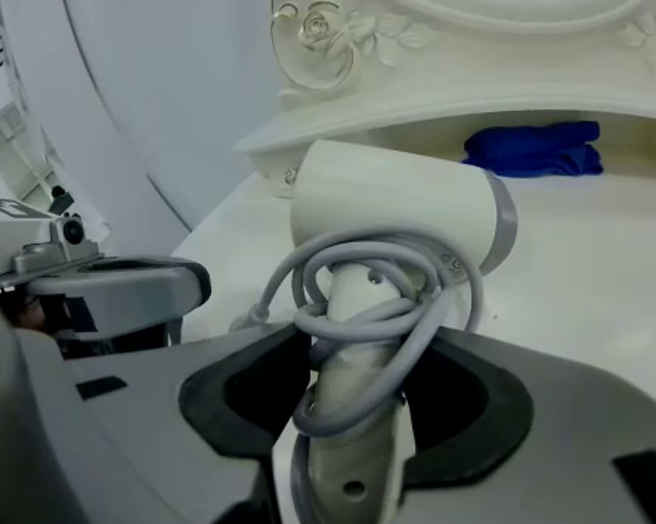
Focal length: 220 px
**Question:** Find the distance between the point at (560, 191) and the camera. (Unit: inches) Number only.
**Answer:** 5.5

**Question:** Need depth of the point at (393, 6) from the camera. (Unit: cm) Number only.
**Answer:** 13.9

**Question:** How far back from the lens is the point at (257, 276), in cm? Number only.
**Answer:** 22.8

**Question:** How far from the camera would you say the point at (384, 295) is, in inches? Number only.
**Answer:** 3.4

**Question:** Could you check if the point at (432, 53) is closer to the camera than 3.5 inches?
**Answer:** no

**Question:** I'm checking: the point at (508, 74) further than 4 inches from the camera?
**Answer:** yes

